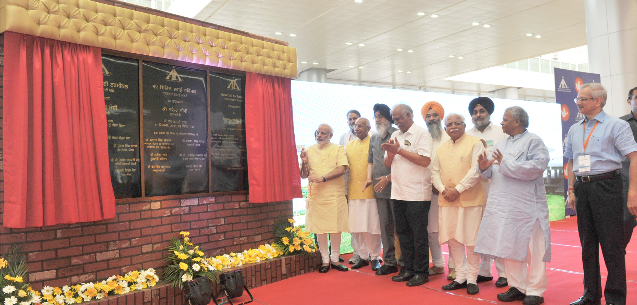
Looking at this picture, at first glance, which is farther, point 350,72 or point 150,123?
point 350,72

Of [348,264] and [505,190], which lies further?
[348,264]

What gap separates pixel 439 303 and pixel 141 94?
3107 mm

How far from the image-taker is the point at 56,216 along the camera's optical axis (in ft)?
10.4

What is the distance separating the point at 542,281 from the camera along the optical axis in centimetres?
332

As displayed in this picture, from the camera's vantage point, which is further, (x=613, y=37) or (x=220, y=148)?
(x=613, y=37)

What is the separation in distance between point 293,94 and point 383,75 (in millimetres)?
12597

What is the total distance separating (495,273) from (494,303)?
1075mm

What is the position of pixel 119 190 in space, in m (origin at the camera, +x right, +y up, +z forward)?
(-1.68, -0.32, 3.62)

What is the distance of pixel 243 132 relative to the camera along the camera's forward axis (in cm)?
454

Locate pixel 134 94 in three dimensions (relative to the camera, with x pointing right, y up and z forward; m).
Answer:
(-1.62, 0.50, 3.76)

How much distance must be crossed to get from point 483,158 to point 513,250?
0.74 meters

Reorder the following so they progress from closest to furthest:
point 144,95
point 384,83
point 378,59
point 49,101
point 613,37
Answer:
point 49,101 < point 144,95 < point 613,37 < point 378,59 < point 384,83

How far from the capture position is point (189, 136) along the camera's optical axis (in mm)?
4090

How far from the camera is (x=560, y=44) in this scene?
14352 millimetres

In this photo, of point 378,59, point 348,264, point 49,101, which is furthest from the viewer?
point 378,59

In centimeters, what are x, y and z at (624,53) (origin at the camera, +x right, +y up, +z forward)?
(524, 168, 732)

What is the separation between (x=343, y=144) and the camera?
5734 millimetres

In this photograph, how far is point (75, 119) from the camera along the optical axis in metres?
3.27

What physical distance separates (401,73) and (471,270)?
1439 centimetres

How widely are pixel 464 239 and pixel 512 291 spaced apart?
55cm

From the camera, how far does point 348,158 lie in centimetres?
494

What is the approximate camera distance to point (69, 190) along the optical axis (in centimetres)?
319
